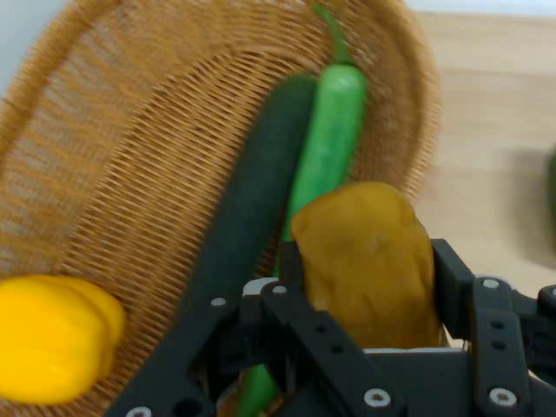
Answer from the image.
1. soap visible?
no
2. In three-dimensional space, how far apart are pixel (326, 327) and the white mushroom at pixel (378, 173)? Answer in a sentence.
This image doesn't seem to have a white mushroom in it.
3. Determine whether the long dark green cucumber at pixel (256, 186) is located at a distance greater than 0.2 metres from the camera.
yes
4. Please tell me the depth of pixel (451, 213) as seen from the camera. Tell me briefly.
Somewhere near 0.339 metres.
